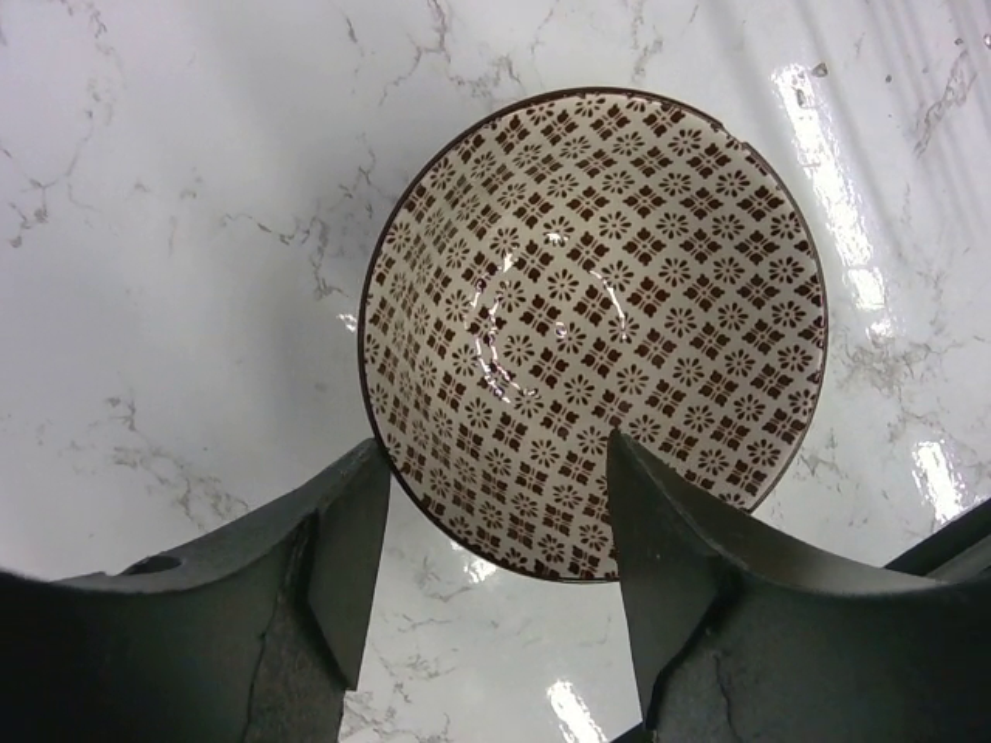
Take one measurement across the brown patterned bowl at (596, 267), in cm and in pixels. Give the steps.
Physical size ≈ 11.3 cm
Opposite edges: (376, 436), (803, 220)
Size in the image = √((803 − 376)² + (436 − 220)²) = 479 px
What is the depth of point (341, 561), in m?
0.11
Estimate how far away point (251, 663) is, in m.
0.07
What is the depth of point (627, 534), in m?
0.13
